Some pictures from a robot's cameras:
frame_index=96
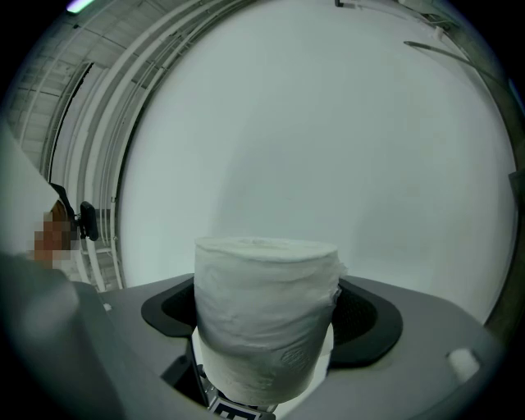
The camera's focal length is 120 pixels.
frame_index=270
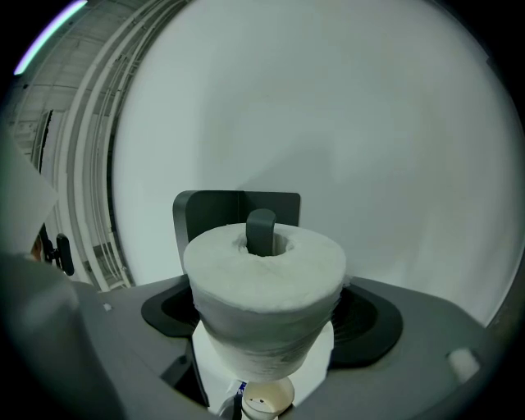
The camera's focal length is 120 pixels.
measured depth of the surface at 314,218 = 12.3 cm
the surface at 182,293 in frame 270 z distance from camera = 6.2 cm
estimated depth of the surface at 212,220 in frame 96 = 22.7 cm
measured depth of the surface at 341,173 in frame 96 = 15.7 cm
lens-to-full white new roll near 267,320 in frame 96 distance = 5.9 cm
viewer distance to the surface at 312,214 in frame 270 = 12.3 cm
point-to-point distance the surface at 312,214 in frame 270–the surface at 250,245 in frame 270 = 7.1 cm
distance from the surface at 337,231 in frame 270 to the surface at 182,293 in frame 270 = 14.6 cm
